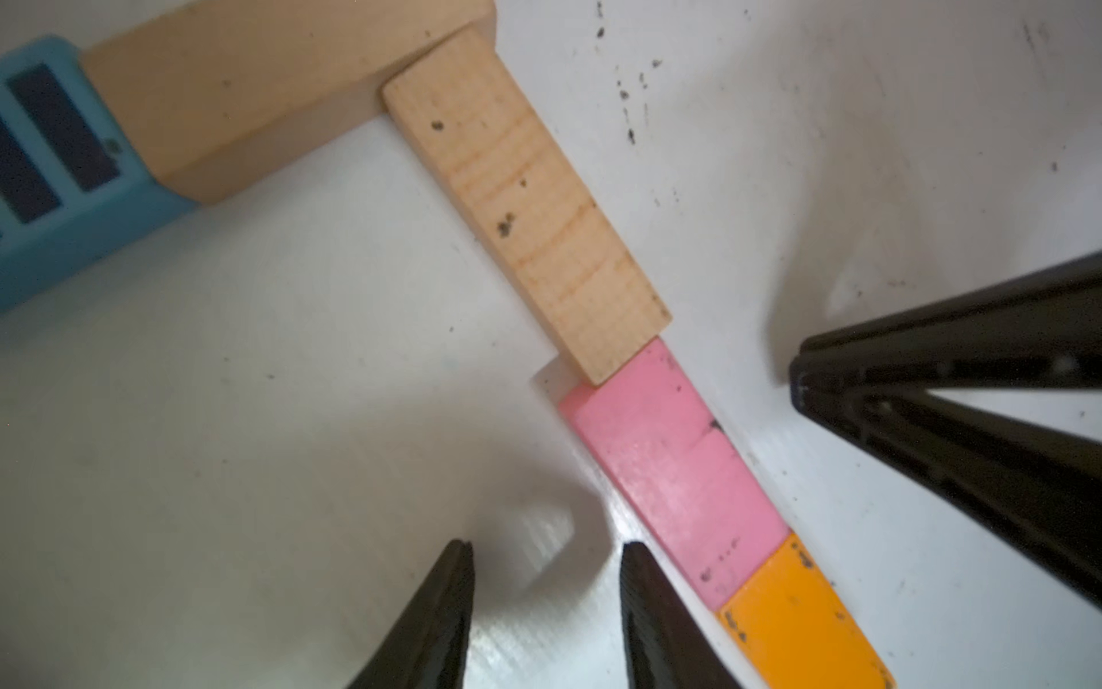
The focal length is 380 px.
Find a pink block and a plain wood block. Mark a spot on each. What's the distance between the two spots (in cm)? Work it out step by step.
Pink block: at (648, 429), depth ≈ 9.0 cm
Plain wood block: at (472, 127), depth ≈ 8.2 cm
Gap across the image ≈ 7.4 cm
Depth gap = 9.0 − 8.2 = 0.8 cm
Distance = √(gap across the image² + depth gap²) = √(7.4² + 0.8²) = 7.4 cm
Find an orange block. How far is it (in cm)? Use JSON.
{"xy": [786, 618], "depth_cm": 9.8}
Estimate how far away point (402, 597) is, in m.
0.089
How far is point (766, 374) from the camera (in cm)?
10.5
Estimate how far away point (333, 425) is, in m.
0.085
